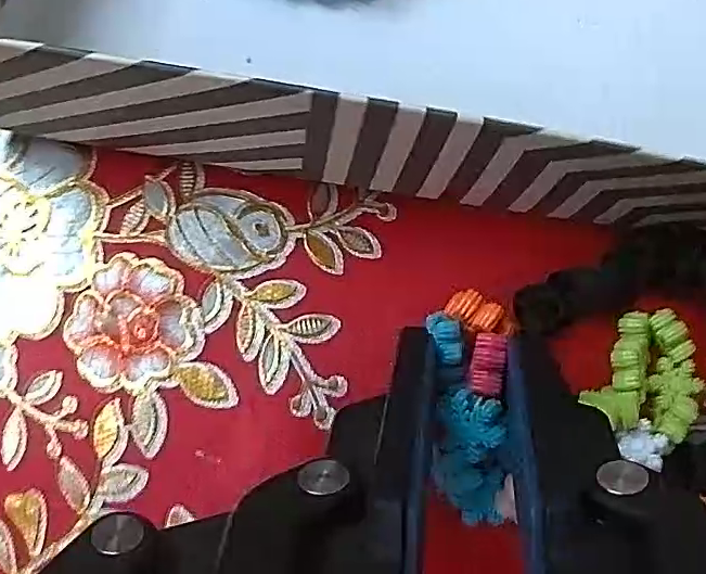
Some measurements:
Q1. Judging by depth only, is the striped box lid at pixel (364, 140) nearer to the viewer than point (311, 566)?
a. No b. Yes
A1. a. No

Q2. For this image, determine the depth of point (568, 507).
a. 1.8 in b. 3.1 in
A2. b. 3.1 in

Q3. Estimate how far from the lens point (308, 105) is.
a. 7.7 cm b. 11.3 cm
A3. b. 11.3 cm

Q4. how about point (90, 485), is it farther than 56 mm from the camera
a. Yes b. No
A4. a. Yes

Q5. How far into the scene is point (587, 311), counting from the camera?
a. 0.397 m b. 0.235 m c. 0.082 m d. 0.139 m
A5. d. 0.139 m

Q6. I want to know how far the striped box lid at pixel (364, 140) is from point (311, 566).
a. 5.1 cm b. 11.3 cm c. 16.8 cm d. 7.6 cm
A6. d. 7.6 cm

